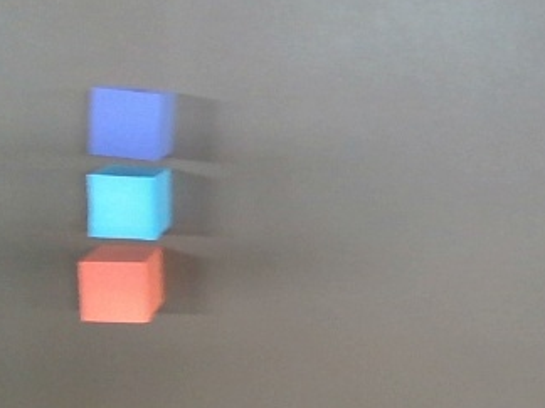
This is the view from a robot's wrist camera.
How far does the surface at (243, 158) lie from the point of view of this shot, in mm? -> 650 millimetres.
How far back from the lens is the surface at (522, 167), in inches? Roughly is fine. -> 25 inches.
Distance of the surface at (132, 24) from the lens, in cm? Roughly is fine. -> 63 centimetres.
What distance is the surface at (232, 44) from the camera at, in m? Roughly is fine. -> 0.63 metres.
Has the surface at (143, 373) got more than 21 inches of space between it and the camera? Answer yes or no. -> Yes.
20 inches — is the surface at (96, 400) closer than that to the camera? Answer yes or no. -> No.
